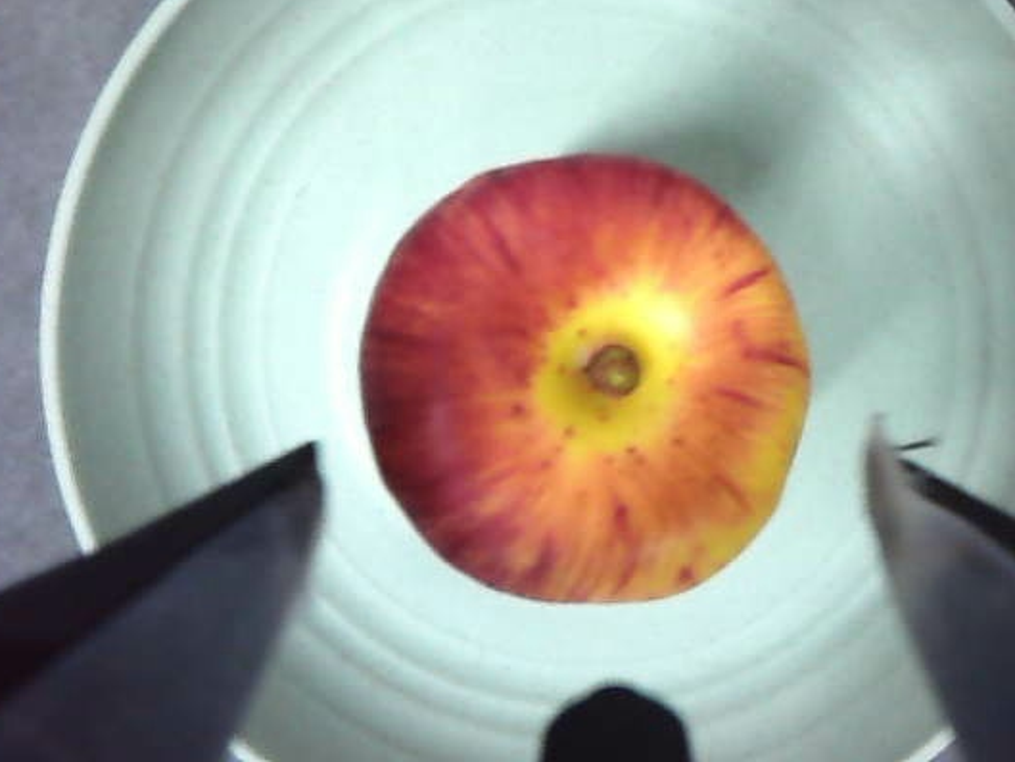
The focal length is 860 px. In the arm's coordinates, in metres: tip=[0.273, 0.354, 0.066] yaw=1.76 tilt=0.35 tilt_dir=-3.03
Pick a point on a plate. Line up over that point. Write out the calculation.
Plate: pixel (263, 129)
Going straight down, the gripper lands at: (601, 465)
Error right in the picture ≈ -0.064 m
Error up in the picture ≈ 0.056 m
Picture right, in the arm's axes = (cos(yaw), sin(yaw)) = (cos(1.76), sin(1.76)) = (-0.188, 0.982)
Picture up, in the arm's axes = (-sin(yaw), cos(yaw)) = (-0.982, -0.188)
Move = error right × picture right + error up × picture up = -0.064 × (-0.188, 0.982) + 0.056 × (-0.982, -0.188) = (-0.043, -0.073) m
Target = tip + move = (0.273, 0.354) + (-0.043, -0.073) = (0.230, 0.281) m
Distance to move = √((-0.043)² + (-0.073)²) = 0.085 m
Lined up already (within 0.02 m)? 0.085 ≥ 0.02, so no
